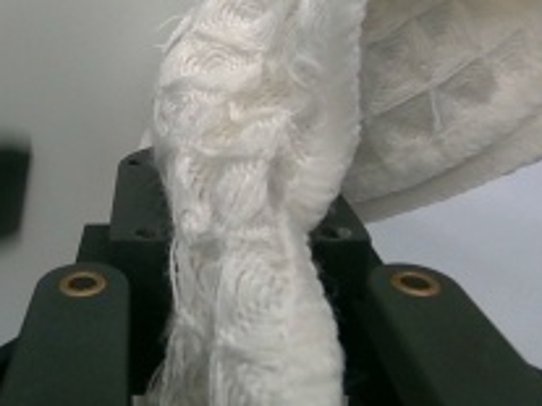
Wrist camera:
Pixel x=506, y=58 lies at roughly 12.0 cm from the camera.
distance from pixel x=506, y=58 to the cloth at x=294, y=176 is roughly 6.3 cm
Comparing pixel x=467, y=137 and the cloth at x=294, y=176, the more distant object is pixel x=467, y=137.
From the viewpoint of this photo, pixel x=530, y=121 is 13.4 cm away.
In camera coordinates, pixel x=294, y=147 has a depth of 8.2 cm.
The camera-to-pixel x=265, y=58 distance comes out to 8.5 cm.
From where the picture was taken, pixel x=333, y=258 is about 8.5 cm away.
